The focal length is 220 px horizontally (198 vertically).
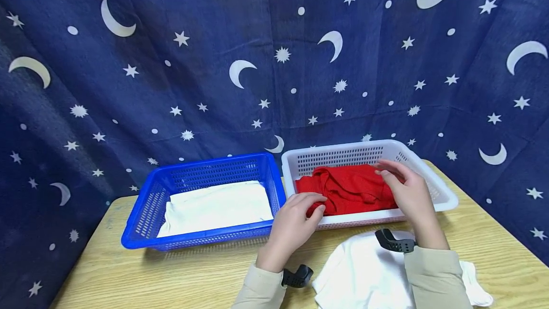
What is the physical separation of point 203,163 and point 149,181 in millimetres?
148

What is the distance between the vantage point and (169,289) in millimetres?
461

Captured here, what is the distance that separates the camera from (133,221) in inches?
18.98

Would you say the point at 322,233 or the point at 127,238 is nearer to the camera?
the point at 127,238

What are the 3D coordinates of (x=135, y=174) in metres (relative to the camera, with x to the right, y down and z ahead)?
(-0.409, 0.064, 0.649)

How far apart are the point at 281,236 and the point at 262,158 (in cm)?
31.1

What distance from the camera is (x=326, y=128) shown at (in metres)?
0.616

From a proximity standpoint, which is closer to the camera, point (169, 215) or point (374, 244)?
point (374, 244)

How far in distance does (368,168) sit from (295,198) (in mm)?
281

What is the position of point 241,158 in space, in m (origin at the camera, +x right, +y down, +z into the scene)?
(-0.095, 0.012, 0.645)

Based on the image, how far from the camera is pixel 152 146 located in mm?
588

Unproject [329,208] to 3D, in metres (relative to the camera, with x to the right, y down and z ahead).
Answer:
(0.130, 0.143, 0.525)

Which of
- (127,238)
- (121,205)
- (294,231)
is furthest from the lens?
(121,205)

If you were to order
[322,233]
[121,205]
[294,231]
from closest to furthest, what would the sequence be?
1. [294,231]
2. [322,233]
3. [121,205]

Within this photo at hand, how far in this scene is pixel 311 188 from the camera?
54.4cm

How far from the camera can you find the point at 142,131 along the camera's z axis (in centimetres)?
55.5

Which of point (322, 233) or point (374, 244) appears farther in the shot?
point (322, 233)

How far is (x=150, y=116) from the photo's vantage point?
53.9 cm

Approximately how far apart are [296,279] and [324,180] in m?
0.278

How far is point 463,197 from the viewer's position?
0.598m

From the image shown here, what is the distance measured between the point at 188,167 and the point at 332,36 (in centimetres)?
51.8

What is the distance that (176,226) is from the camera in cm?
54.2

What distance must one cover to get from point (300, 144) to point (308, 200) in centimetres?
25.4
